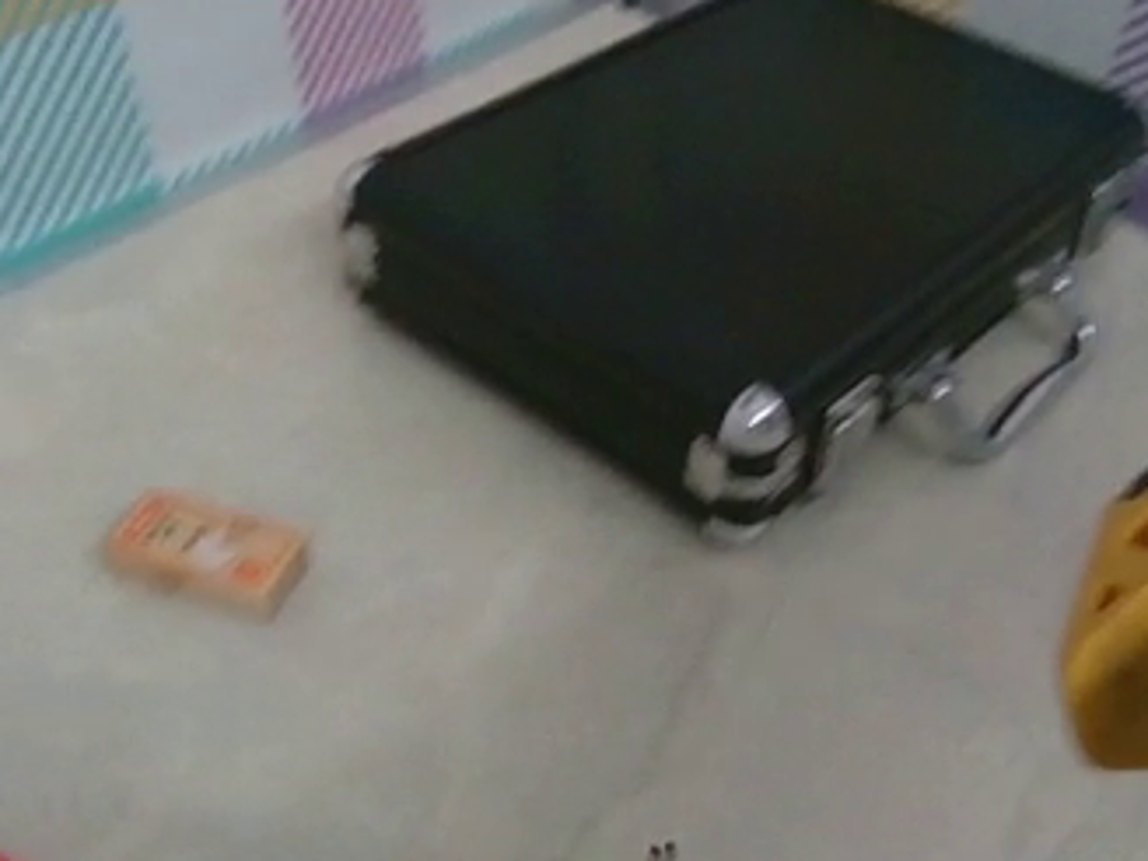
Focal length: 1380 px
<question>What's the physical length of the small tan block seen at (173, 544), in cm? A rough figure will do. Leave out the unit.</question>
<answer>6</answer>
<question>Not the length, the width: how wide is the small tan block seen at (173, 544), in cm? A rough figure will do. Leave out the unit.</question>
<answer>3</answer>
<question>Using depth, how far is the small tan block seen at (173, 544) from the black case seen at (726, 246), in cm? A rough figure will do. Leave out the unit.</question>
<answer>22</answer>
